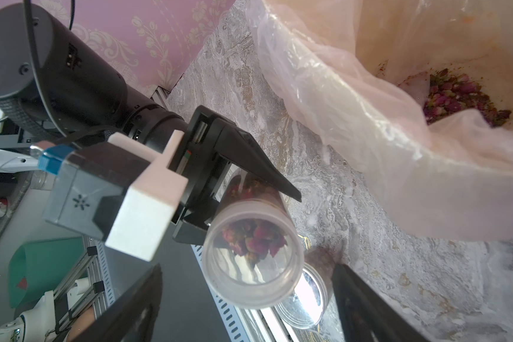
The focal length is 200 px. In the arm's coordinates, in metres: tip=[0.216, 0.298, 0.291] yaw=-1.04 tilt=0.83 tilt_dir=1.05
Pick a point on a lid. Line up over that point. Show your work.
Lid: pixel (302, 309)
Spot straight below the gripper: (260, 269)
Error right in the picture ≈ -0.021 m, ignoring height (the point only appears right of the landing spot because of the viewpoint)
Error up in the picture ≈ -0.073 m
Picture right, in the arm's axes = (cos(yaw), sin(yaw)) = (cos(-1.04), sin(-1.04)) = (0.506, -0.862)
Picture up, in the arm's axes = (-sin(yaw), cos(yaw)) = (0.862, 0.506)
Move = error right × picture right + error up × picture up = -0.021 × (0.506, -0.862) + (-0.073) × (0.862, 0.506) = (-0.074, -0.019) m
New position = tip + move = (0.216, 0.298) + (-0.074, -0.019) = (0.142, 0.279) m
Distance to move = √((-0.074)² + (-0.019)²) = 0.076 m
Lined up already (within 0.02 m)? 0.076 ≥ 0.02, so no
